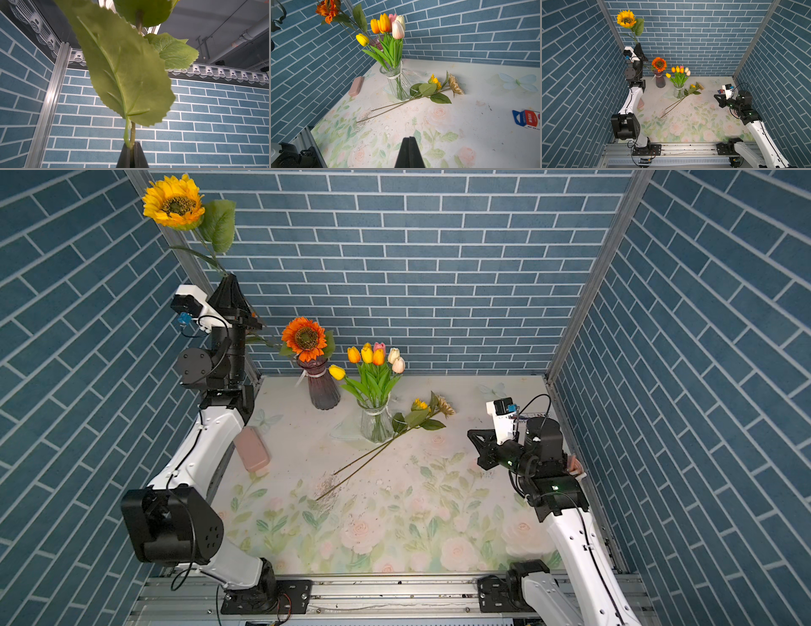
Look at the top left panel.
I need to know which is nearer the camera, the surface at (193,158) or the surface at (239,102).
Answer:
The surface at (193,158)
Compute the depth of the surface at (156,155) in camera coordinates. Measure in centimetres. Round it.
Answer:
39 cm
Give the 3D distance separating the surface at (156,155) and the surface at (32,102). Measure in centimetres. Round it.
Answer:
49 cm
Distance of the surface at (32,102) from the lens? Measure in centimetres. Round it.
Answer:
32 cm
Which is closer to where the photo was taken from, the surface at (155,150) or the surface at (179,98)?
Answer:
The surface at (155,150)
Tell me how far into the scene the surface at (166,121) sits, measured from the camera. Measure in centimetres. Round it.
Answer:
43 cm
